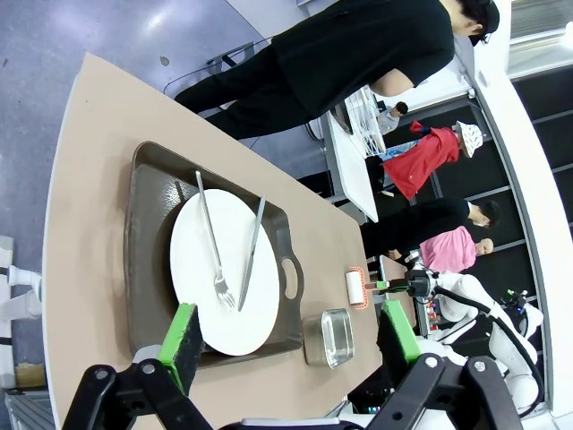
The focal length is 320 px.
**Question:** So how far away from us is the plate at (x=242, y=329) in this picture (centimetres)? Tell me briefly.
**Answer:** Estimated at 47.6 centimetres.

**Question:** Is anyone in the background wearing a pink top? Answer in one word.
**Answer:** Yes

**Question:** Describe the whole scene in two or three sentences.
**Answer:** The image is turned sideways and shows a tan table holding a dark tray with a white plate, a fork and a knife, with a small metallic container beside the tray. Black gripper jaws with green pads reach in from the edge of the view. Several people stand in the background of an indoor space, along with white robotic equipment.

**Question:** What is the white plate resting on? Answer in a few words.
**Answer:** A dark brown tray

